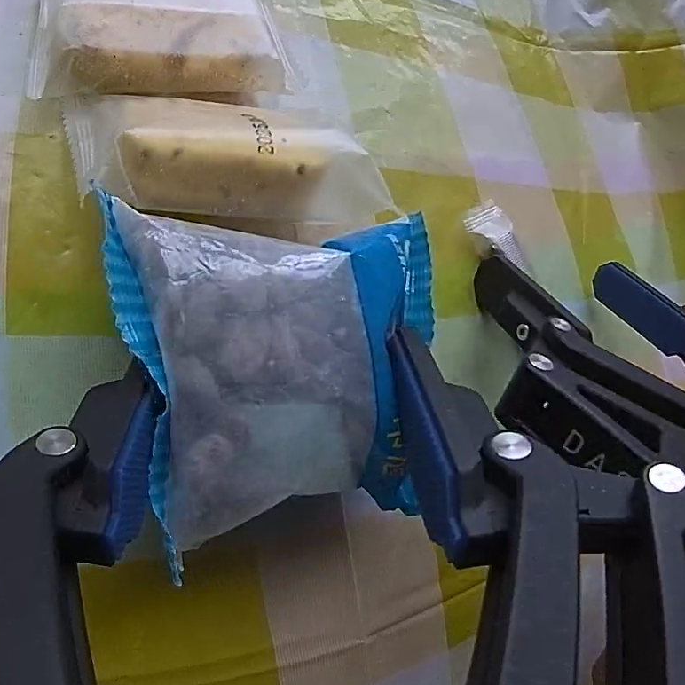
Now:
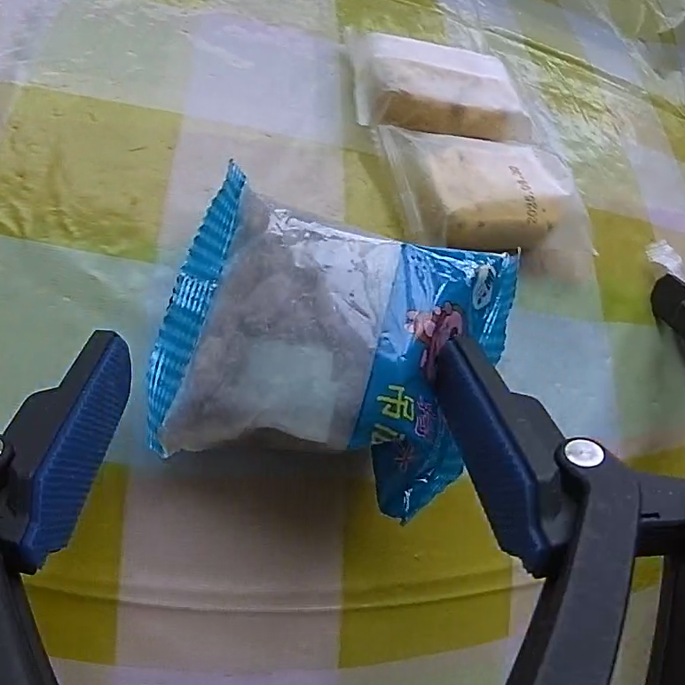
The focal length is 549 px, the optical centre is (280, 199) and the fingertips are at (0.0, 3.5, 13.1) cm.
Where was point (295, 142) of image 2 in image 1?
out of view
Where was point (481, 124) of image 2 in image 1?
[210, 76]
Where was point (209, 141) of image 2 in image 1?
out of view
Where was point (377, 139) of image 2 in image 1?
[65, 115]
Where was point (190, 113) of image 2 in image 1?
out of view
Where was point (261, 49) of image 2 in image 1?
out of view
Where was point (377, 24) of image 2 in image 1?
out of view
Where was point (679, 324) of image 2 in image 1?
[505, 321]
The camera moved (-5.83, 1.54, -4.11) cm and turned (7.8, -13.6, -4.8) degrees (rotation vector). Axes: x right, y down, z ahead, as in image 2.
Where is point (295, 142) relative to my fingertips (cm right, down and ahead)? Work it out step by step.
In image 1: out of view, so can't triangulate
Estimated depth ~ 18.7 cm
Right of the camera = (x - centre x) * depth / focal length = (295 - 280) * 18.7 / 549 = 0.5 cm
Down from the camera = (y - centre y) * depth / focal length = (142 - 199) * 18.7 / 549 = -1.9 cm
From the fingertips = (right, down, depth) - fingertips = (0.5, -1.9, 18.7) - (0.0, 3.5, 13.1) = (0.5, -5.4, 5.6) cm
Between the fingers? no
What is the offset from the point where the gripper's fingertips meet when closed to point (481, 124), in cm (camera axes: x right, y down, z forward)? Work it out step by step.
In image 1: (210, 76)
Lens distortion: too large to triangulate
Estimated depth ~ 19.9 cm
Right of the camera ~ 7.7 cm
Down from the camera ~ -2.9 cm
From the fingertips = (right, down, depth) - fingertips = (7.7, -2.9, 19.9) - (0.0, 3.5, 13.1) = (7.7, -6.4, 6.8) cm
Between the fingers? no
